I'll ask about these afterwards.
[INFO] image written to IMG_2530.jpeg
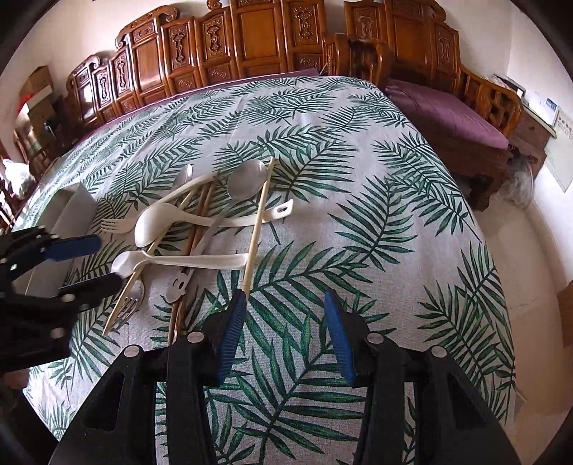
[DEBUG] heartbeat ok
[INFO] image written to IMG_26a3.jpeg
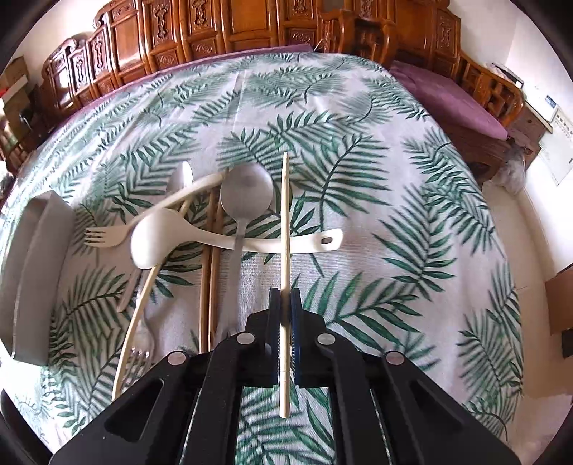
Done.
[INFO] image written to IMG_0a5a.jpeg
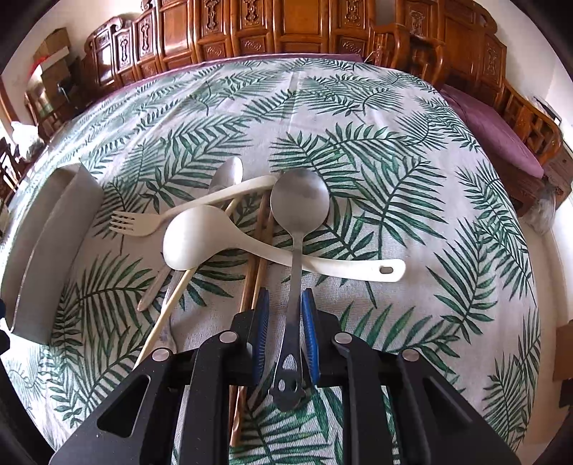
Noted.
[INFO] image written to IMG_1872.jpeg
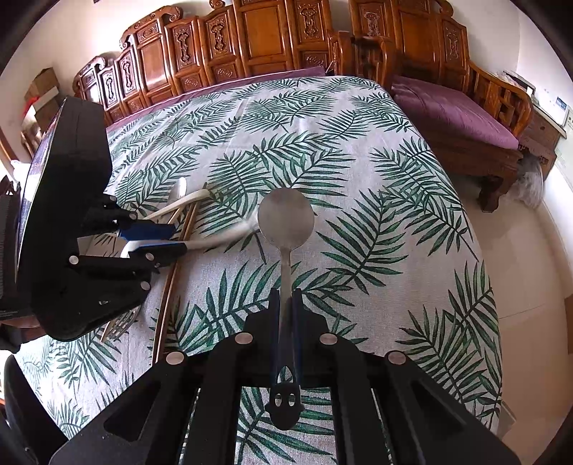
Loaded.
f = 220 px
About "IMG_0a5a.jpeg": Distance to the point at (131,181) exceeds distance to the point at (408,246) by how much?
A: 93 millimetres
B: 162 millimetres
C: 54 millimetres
C

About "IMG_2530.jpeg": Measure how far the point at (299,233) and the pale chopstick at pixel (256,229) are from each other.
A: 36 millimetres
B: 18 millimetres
A

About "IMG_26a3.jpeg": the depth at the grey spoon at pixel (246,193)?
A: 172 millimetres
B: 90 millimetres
A

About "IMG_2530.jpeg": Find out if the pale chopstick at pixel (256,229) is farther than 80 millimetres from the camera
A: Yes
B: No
A

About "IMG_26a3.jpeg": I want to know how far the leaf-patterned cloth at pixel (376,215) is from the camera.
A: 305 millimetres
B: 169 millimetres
B

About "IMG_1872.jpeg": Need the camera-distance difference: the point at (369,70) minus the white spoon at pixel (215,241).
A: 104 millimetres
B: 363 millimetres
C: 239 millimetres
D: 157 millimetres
B

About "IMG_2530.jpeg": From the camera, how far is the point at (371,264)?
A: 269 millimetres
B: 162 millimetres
B

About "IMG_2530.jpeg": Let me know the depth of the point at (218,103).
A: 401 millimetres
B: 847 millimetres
A

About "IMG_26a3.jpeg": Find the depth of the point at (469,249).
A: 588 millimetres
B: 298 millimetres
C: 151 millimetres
C

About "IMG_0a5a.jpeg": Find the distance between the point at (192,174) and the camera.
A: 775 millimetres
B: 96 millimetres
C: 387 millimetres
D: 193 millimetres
D

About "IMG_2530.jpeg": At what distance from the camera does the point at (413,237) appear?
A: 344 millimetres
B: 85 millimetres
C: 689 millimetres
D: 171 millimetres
D

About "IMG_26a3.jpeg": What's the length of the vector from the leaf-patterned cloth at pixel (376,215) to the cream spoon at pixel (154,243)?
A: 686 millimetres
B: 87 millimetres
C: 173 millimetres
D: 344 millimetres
C

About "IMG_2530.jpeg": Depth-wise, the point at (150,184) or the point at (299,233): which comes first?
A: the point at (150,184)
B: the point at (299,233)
B

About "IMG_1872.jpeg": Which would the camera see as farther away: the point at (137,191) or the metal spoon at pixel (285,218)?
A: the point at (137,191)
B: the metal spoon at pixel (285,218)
A

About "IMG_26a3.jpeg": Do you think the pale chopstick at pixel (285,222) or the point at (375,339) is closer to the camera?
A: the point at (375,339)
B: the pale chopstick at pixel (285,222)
A

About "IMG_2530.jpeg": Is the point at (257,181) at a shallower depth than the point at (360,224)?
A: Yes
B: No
B

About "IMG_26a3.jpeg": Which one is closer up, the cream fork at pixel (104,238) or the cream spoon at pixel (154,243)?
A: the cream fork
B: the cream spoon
B

